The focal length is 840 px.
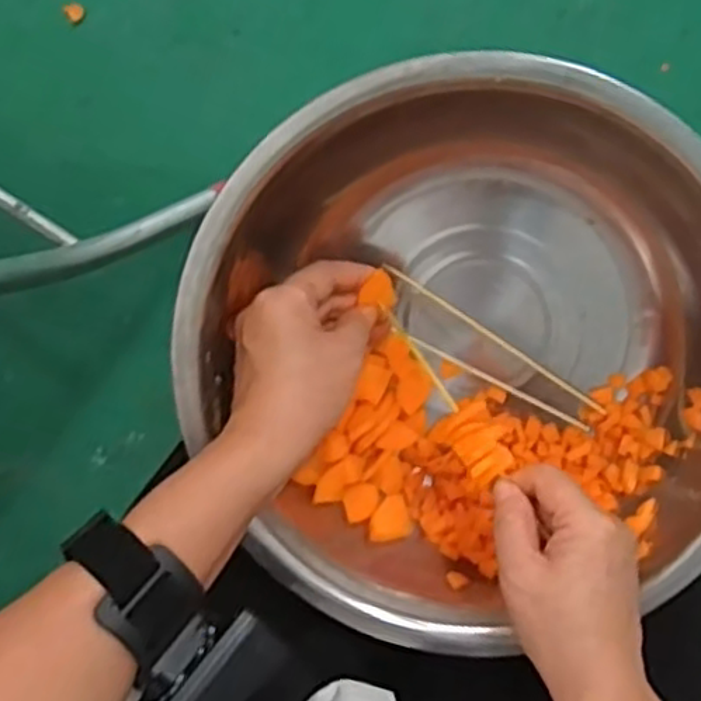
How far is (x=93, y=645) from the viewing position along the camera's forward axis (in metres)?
0.343

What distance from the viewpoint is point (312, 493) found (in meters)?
0.474

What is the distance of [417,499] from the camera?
49.9cm

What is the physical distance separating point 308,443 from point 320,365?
36mm

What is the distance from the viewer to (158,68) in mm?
1087

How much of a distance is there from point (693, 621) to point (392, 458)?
0.669ft

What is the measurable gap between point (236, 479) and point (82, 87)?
86.7 cm

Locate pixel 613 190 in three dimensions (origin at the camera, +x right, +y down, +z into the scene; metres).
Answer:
(0.135, -0.082, 0.416)

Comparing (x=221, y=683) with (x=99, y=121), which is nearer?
(x=221, y=683)

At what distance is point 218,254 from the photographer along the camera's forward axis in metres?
0.405

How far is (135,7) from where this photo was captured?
1.089 m

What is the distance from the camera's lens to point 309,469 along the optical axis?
472mm

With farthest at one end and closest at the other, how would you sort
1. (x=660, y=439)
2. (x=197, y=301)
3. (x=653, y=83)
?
(x=653, y=83)
(x=660, y=439)
(x=197, y=301)

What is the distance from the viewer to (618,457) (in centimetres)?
47.1

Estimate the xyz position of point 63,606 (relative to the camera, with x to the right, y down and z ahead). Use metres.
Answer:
(-0.107, 0.095, 0.344)

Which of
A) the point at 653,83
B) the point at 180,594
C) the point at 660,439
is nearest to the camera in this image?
the point at 180,594

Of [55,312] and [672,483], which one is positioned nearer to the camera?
[672,483]

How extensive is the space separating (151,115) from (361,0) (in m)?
0.310

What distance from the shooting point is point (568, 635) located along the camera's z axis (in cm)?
35.9

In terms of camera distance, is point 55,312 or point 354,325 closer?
point 354,325

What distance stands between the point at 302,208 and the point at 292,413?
0.105m

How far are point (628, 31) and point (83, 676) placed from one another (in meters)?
0.980

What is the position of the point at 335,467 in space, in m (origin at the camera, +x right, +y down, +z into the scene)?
(-0.007, 0.064, 0.481)
